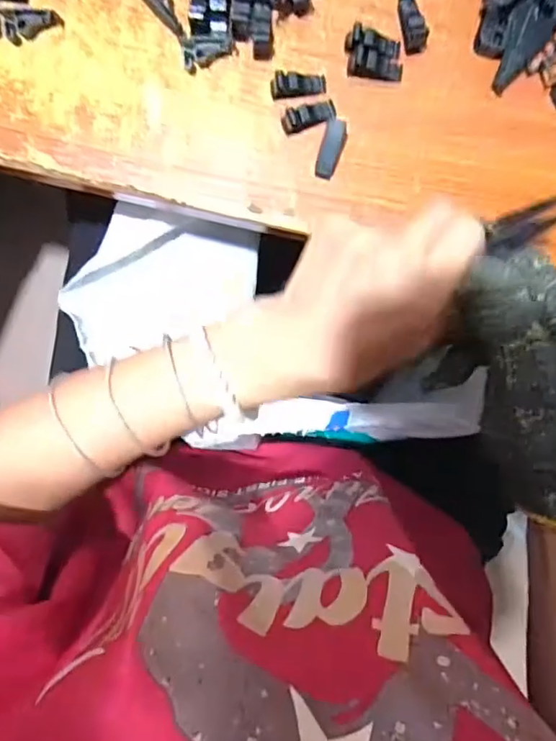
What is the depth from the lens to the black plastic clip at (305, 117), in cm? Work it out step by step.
Opposite edges: (281, 123), (335, 109)
Physical size across the view ≈ 3.1 cm
Size in the image = √((335 − 281)² + (123 − 109)²) = 56 px
Focal length ≈ 530 px
Depth = focal length × physical size / size in the image = 530 × 3.1 / 56 = 29.3 cm
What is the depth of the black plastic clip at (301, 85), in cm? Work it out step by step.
Opposite edges: (270, 86), (325, 80)
Physical size across the view ≈ 3.1 cm
Size in the image = √((325 − 270)² + (86 − 80)²) = 55 px
Depth = focal length × physical size / size in the image = 530 × 3.1 / 55 = 29.9 cm
